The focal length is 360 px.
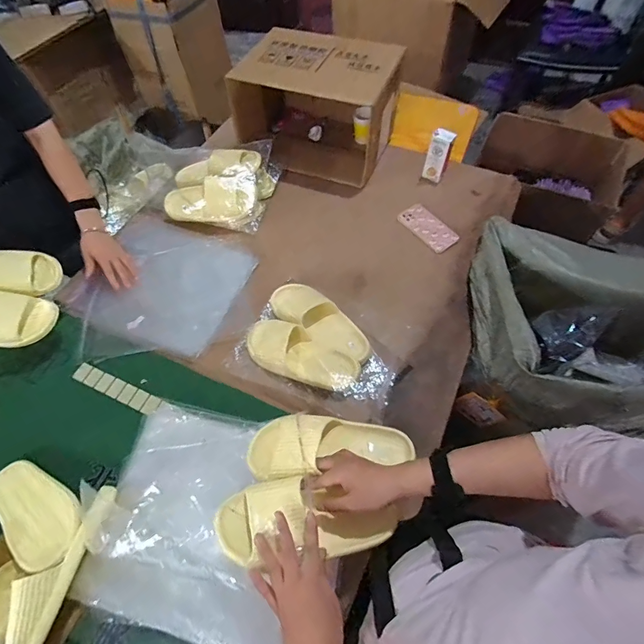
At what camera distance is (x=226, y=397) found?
0.741m

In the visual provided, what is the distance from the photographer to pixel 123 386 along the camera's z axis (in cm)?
75.4

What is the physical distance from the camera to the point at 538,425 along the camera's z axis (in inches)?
26.10

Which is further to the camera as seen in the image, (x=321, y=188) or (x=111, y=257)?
(x=321, y=188)

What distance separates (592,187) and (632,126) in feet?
1.341

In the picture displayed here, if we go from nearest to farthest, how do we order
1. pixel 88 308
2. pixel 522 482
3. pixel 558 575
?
pixel 558 575 < pixel 522 482 < pixel 88 308

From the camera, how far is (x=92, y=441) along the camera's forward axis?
0.744 m

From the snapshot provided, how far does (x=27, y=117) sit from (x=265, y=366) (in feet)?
2.388

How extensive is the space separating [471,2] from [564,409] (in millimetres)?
1596

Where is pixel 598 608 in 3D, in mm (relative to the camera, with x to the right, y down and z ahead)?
(149, 155, 197)

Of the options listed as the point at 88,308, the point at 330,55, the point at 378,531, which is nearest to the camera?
the point at 378,531

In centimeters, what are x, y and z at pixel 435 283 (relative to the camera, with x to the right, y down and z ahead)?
(27.1, -9.3, 87.3)

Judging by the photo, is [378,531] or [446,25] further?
[446,25]

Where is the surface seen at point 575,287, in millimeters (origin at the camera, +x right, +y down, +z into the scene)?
(528, -71, 760)

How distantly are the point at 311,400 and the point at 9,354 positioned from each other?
2.131 feet

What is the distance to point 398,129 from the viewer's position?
3.818 feet

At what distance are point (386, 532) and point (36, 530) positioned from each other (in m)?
0.550

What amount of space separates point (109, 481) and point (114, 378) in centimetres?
20.4

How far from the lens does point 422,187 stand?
1009 millimetres

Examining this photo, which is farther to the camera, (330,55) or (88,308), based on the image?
(330,55)

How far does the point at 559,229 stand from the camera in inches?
50.51

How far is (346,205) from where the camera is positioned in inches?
38.37

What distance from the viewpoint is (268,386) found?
2.425ft
